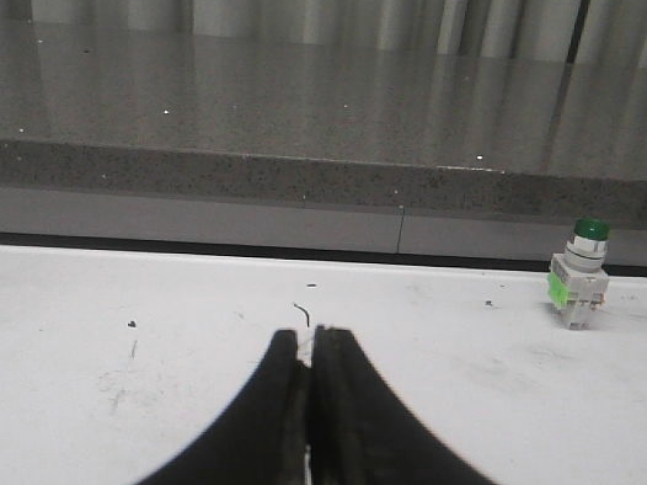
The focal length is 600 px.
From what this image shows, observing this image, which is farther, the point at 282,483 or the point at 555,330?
the point at 555,330

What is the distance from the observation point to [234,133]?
1.799 feet

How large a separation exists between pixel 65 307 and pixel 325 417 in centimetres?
39.7

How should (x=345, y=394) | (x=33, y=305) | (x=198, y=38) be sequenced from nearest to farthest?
(x=345, y=394)
(x=33, y=305)
(x=198, y=38)

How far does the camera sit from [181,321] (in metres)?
0.439

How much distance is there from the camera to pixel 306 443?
3.67 inches

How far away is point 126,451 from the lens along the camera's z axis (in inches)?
12.88

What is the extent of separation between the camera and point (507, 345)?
0.447m

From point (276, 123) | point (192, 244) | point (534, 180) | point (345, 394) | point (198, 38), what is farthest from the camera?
point (198, 38)

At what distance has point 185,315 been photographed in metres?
0.448

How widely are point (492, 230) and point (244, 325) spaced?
241mm

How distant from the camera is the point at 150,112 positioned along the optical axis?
1.934 feet

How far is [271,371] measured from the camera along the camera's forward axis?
10.2cm

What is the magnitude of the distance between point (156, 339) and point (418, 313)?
0.654ft

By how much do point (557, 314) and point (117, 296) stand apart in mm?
349

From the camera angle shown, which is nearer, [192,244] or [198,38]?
[192,244]

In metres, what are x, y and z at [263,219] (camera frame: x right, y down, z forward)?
(-0.053, -0.020, 0.531)

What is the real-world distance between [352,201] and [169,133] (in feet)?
0.569

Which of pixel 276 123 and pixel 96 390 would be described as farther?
pixel 276 123

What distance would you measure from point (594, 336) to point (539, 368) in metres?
0.072

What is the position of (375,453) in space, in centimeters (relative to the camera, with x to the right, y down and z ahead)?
(0.6, 2.6, 7.5)

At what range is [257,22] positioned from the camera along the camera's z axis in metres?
1.093

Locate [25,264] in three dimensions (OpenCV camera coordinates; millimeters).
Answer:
(-246, 18, 498)
